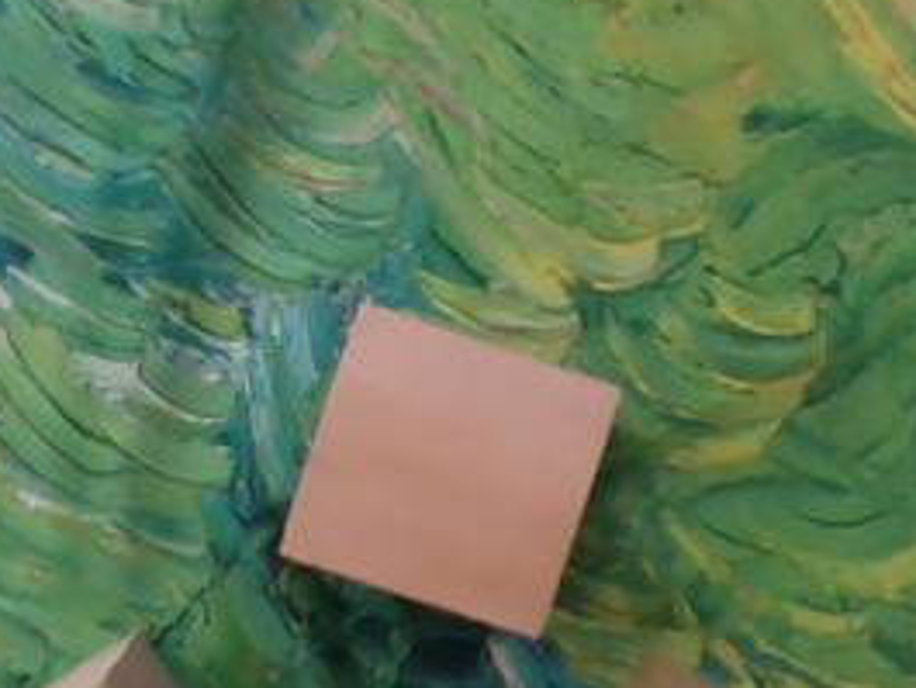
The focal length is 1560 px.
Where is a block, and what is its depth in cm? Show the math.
Location: (461, 433)
Edges: (320, 428), (579, 515)
Apparent span = sqrt((579 - 320)^2 + (515 - 428)^2) = 273 px
Real span ≈ 5.9 cm
Distance from the camera = focal length * real span / apparent span = 1560 * 5.9 / 273 = 33.7 cm
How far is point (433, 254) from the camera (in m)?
0.393
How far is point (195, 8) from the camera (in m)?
0.381
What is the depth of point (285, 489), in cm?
39.4
